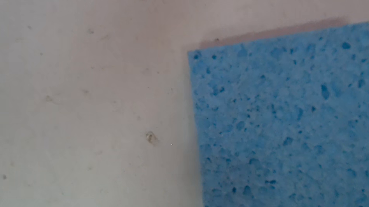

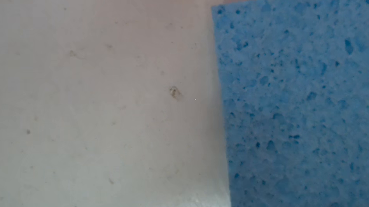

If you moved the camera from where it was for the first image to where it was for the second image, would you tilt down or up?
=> down
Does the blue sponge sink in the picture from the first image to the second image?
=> no
